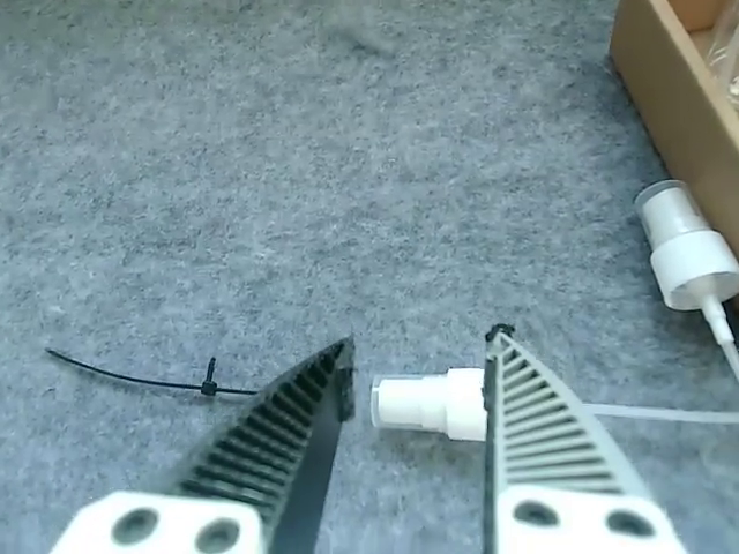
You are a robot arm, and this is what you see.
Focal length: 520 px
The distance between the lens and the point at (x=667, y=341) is 0.174 m.
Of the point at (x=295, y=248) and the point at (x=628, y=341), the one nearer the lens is the point at (x=628, y=341).
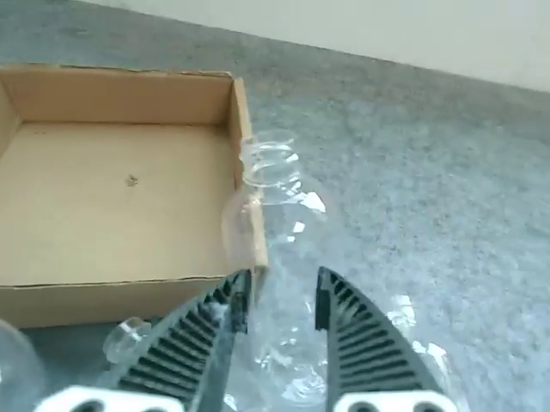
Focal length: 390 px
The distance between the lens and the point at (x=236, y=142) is 0.245 m.
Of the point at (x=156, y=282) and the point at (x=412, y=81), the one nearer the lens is the point at (x=156, y=282).
